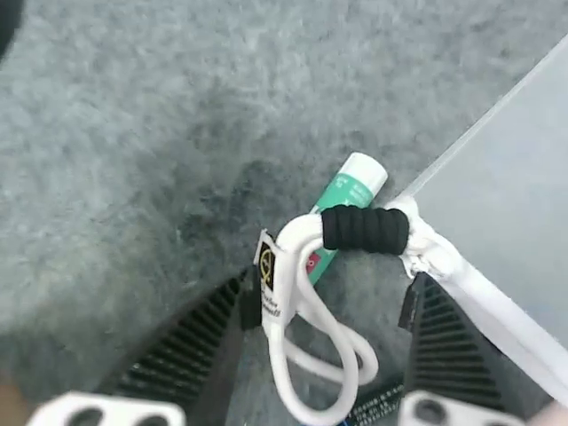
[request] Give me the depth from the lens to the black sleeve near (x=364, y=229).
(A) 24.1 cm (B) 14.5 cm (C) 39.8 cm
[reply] B
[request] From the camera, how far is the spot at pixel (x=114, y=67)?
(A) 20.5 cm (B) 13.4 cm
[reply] A
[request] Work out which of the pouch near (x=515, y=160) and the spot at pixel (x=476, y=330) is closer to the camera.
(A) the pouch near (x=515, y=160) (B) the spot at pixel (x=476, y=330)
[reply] B
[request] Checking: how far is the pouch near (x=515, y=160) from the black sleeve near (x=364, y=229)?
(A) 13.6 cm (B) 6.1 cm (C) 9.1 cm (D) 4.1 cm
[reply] C
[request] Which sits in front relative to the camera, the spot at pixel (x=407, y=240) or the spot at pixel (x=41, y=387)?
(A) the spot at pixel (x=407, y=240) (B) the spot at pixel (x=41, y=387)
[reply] A
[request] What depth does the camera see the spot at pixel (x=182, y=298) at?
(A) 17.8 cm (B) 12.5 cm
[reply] A
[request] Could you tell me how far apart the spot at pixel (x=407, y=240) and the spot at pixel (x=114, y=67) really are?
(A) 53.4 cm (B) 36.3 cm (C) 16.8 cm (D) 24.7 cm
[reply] C
